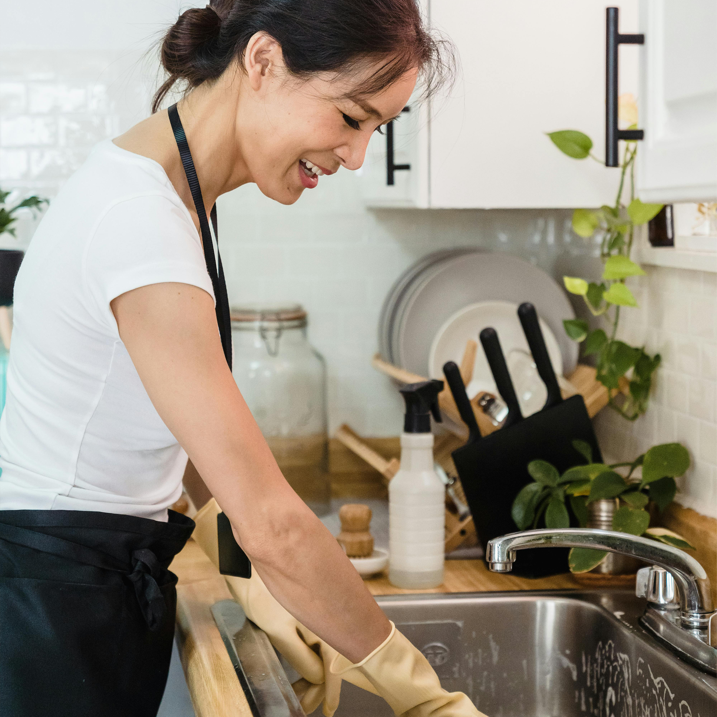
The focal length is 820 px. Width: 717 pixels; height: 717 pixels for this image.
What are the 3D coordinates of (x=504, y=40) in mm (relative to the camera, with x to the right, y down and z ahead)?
(235, -511, 1319)

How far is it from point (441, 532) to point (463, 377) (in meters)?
0.31

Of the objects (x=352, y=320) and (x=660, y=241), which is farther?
(x=352, y=320)

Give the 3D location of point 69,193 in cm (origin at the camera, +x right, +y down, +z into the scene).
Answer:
(-25, -14, 72)

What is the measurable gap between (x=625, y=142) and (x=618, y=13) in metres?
0.34

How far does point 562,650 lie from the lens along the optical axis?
3.79ft

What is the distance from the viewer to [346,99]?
0.77 meters

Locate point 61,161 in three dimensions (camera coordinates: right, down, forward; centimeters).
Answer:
(-58, -39, 161)

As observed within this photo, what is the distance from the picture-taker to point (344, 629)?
29.1 inches

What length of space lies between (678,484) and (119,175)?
38.3 inches

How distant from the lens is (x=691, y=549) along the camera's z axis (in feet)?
3.64

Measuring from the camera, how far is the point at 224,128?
0.81 m

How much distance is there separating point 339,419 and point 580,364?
0.52 metres

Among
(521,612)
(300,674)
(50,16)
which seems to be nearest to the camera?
(300,674)

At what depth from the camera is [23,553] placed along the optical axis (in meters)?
0.78

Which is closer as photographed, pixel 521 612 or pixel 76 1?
pixel 521 612

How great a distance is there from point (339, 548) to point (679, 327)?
2.58 feet

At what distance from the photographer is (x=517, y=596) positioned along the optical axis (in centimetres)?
118

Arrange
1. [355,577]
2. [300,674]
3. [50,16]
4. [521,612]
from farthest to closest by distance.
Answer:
[50,16] > [521,612] > [300,674] > [355,577]

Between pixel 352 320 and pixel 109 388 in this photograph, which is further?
pixel 352 320

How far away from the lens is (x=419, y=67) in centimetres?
82

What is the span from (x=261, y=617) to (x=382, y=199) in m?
0.86

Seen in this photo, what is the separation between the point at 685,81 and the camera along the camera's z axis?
0.79 metres
